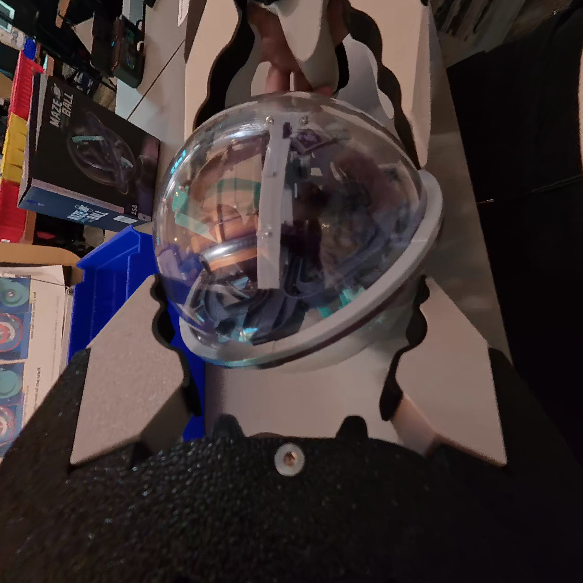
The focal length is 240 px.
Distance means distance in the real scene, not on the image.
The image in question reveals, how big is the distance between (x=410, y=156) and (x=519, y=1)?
786mm

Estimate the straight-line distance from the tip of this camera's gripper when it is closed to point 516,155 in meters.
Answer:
0.225

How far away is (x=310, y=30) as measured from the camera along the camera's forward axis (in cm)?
14.6

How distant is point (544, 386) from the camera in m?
0.191

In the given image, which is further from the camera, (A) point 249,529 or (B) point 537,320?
(B) point 537,320

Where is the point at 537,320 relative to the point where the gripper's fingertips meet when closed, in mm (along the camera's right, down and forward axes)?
(196, 37, 43)

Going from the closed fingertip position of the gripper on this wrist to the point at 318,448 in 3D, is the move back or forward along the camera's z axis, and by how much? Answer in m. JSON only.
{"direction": "back", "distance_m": 0.101}

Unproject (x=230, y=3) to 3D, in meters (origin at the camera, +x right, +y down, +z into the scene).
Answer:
(-0.033, -0.157, 0.133)

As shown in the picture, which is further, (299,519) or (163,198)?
(163,198)

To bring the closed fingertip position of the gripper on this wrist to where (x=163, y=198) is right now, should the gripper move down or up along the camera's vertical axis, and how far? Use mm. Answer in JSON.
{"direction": "up", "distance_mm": 34}

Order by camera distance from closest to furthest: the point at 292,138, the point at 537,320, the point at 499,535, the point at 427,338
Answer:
the point at 499,535, the point at 427,338, the point at 292,138, the point at 537,320

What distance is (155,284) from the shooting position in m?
0.113

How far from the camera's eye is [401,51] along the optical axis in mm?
111

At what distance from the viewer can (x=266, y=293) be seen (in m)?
0.099

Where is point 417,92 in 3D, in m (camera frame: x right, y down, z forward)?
(0.058, -0.091, 0.112)

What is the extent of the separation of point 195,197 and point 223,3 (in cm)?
11.6

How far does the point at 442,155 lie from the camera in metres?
0.184

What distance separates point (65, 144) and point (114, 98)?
4353 millimetres

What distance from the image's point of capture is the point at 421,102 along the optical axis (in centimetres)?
11.4

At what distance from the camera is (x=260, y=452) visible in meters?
0.051

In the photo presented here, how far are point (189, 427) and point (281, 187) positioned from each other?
31.1 cm

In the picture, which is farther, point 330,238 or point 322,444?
point 330,238

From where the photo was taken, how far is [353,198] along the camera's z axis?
0.105 metres

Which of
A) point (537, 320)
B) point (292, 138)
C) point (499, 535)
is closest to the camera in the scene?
point (499, 535)

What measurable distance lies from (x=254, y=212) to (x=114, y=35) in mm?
891

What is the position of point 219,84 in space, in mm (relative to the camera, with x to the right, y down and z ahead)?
(-44, -125, 148)

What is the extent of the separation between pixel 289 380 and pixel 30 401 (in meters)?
0.393
